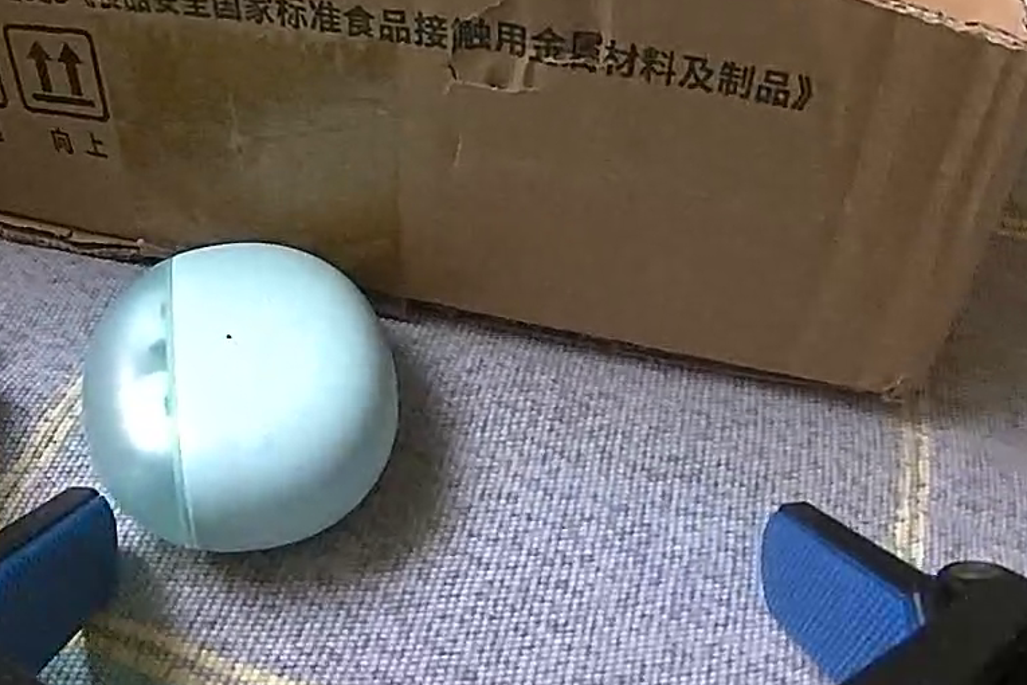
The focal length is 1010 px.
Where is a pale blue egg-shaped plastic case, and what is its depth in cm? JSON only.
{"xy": [242, 406], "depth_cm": 13.4}
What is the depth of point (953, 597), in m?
0.087
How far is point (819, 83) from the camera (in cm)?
13.9
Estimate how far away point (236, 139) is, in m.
0.178
